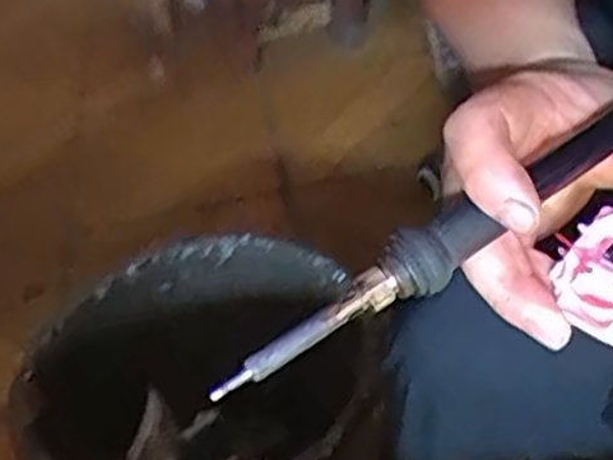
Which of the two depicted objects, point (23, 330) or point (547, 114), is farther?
point (23, 330)

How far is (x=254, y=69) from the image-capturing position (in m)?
1.429

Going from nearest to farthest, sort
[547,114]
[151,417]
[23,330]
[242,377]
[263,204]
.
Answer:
[242,377]
[547,114]
[151,417]
[23,330]
[263,204]

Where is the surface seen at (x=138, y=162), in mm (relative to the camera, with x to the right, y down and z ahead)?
(-253, -102, 1270)

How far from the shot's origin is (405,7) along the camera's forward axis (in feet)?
4.942

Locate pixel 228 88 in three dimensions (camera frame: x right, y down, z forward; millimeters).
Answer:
(-129, -236, 1401)

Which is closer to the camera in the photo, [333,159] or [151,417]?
[151,417]

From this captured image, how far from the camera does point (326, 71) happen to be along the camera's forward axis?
142.9 centimetres

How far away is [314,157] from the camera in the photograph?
1.250 metres

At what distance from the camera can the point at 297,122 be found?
4.277 ft

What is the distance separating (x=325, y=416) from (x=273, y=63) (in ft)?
2.658

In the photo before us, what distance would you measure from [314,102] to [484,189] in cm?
111.5

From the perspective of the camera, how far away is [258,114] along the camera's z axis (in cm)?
143.9

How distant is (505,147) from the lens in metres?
0.267

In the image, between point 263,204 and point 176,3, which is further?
point 176,3

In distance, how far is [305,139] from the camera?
127.2 centimetres

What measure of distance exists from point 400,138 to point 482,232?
1027 millimetres

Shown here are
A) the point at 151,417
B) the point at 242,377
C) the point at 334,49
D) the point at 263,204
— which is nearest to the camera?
the point at 242,377

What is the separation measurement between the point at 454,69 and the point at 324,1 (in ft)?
2.141

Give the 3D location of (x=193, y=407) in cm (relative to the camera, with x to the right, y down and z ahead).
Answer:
(-10.1, 15.7, 74.9)

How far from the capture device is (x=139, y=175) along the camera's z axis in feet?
4.163

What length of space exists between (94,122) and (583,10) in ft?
3.368

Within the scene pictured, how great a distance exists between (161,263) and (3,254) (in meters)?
0.573
